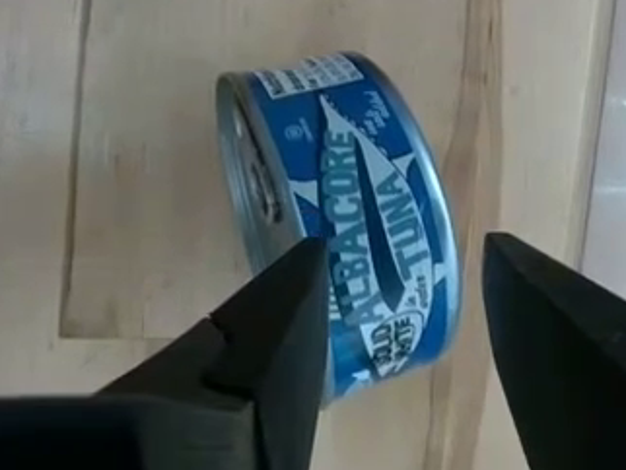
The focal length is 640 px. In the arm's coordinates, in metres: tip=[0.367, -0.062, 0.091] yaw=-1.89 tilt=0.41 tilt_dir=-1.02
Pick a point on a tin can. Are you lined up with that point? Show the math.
Tin can: at (333, 179)
Going straight down, the gripper lands at: (389, 252)
Offset right in the image ≈ -0.011 m
Offset up in the image ≈ 0.014 m
Image right, in the arm's axes = (cos(yaw), sin(yaw)) = (cos(-1.89), sin(-1.89)) = (-0.314, -0.949)
Image up, in the arm's axes = (-sin(yaw), cos(yaw)) = (0.949, -0.314)
Move = offset right * image right + offset up * image up = -0.011 * (-0.314, -0.949) + 0.014 * (0.949, -0.314) = (0.017, 0.006) m
Target = tip + move = (0.367, -0.062) + (0.017, 0.006) = (0.384, -0.056) m
Length of the move = sqrt(0.017^2 + 0.006^2) = 0.018 m
Lined up (within 0.02 m)? 0.018 < 0.02, so yes
